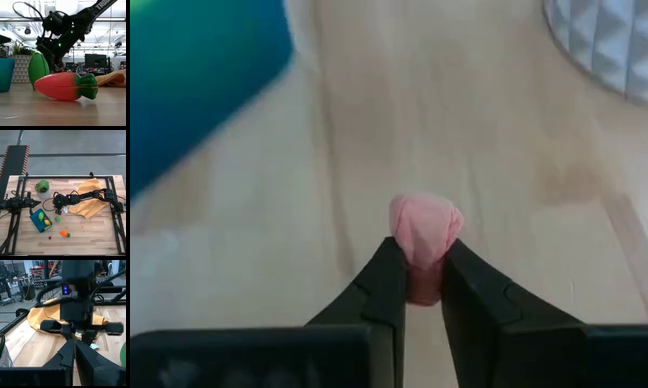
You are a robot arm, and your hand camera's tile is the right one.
Query: Could you check if the tupperware near (x=149, y=108) is closer to the camera than 11 inches? True or false?
Result: true
Query: Is it the spot at pixel (x=325, y=124) or the spot at pixel (x=419, y=352) that's closer to the camera?
Result: Should be the spot at pixel (x=419, y=352).
Query: How far does the spot at pixel (x=309, y=103) lie from the point of view of this shot?
Result: It's roughly 7 inches from the lens.
Query: How far away does the spot at pixel (x=382, y=79) sit from the point where this was shot?
Result: 7 inches, roughly.
Query: Let me know whether the spot at pixel (x=525, y=267) is farther from the camera than 2 inches. True or false?
Result: true
Query: How far is the spot at pixel (x=472, y=56) beyond the spot at pixel (x=518, y=206) as seen from the camera?
Result: Close to 1 inch.
Query: Please give distance of the tupperware near (x=149, y=108) from the spot at pixel (x=325, y=124).
Result: roughly 3 inches
